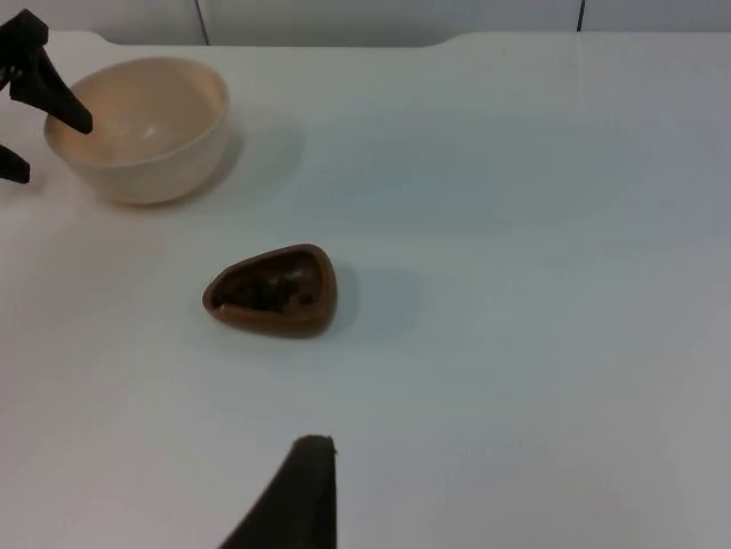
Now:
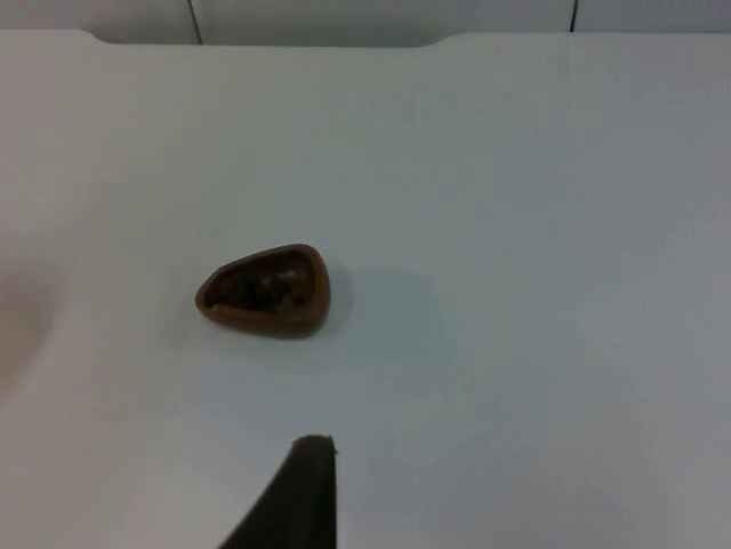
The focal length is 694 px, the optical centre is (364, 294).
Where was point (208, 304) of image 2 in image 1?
[215, 304]
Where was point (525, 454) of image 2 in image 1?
[532, 453]
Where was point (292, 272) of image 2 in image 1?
[299, 272]
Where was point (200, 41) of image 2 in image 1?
[207, 42]
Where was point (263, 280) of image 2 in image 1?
[270, 280]
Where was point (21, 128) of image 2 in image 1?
[30, 129]
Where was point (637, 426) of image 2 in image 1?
[644, 424]
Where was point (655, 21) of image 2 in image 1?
[662, 20]
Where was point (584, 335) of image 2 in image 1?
[590, 334]
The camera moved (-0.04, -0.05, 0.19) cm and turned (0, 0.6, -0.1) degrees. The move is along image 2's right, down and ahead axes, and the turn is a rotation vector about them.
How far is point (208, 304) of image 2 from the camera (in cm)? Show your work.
In image 1: (215, 304)
Lens distortion: small
With the camera's turn undone = (215, 304) rotated by (0, -0.6, 0.1) degrees = (207, 304)
Disparity in x = 207 − 208 = -1 px, too small to triangulate
Estimated depth ≈ 48.3 cm
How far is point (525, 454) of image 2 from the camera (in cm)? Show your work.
In image 1: (532, 453)
Lens distortion: small
With the camera's turn undone = (532, 453) rotated by (0, -0.6, 0.1) degrees = (524, 453)
Disparity in x = 524 − 525 = -1 px, too small to triangulate
Estimated depth ≈ 41.6 cm
